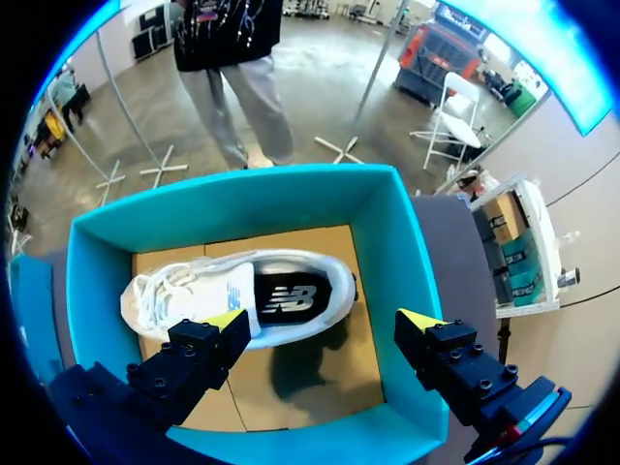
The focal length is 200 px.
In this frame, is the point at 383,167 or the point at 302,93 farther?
the point at 302,93

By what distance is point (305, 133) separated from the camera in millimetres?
1398

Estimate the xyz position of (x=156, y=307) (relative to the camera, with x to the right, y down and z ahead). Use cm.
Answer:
(-15.7, 6.5, 13.6)

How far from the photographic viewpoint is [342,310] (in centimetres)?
15.3

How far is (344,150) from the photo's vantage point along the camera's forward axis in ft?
4.463

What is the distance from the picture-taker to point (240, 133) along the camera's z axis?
1.289 metres

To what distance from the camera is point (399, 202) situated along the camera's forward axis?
17.6 centimetres

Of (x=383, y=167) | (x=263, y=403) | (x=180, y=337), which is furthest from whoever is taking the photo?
(x=263, y=403)

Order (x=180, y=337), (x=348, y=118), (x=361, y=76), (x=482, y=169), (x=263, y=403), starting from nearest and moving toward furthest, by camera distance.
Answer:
(x=180, y=337), (x=263, y=403), (x=482, y=169), (x=348, y=118), (x=361, y=76)

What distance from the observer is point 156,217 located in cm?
15.6

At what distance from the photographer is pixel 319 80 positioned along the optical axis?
1.724 metres

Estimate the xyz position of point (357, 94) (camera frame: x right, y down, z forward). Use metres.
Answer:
(0.362, -1.518, 1.746)

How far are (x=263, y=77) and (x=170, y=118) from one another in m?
1.433

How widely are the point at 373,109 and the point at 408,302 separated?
2043mm

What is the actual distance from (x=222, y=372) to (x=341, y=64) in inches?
121.06

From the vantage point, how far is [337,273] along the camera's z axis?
0.153m

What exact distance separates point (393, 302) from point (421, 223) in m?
0.204

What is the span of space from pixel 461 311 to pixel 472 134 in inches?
65.59

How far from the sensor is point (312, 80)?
170.3 centimetres

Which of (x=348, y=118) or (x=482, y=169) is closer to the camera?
(x=482, y=169)

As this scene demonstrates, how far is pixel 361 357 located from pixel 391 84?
2.936 meters

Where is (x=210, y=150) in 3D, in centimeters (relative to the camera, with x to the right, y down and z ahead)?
(-80.2, -62.2, 119.5)

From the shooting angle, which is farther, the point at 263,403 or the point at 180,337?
the point at 263,403
